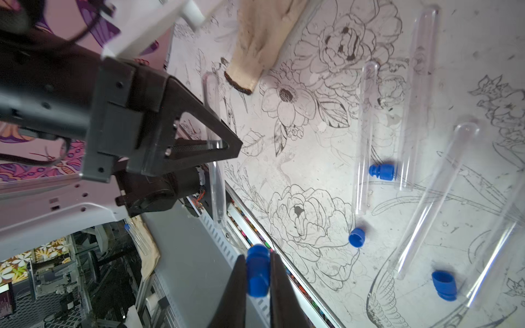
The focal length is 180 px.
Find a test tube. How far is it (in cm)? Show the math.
Pixel: (465, 131)
Endpoints: (394, 275), (470, 122)
Size in pixels = sqrt((470 - 394)^2 + (275 - 122)^2) = 171 px
True size: about 15.6 cm
Depth = focal length * true size / size in pixels = 180 * 15.6 / 171 = 16.4 cm
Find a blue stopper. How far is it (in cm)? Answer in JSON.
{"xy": [257, 258], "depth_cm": 9.2}
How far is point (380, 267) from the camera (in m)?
0.21
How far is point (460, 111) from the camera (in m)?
0.16
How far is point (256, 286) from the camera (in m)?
0.09
